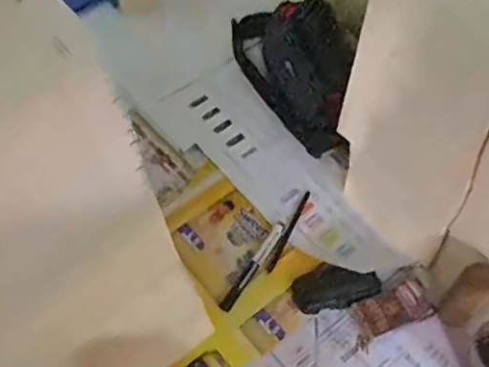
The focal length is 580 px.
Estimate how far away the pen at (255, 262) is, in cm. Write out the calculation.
Opposite edges: (284, 224), (221, 310)
Actual size parallel to the image plane: about 14.1 cm
Apparent size = sqrt((284 - 221)^2 + (310 - 224)^2) = 107 px
Distance = focal length * actual size / apparent size = 580 * 14.1 / 107 = 76.4 cm
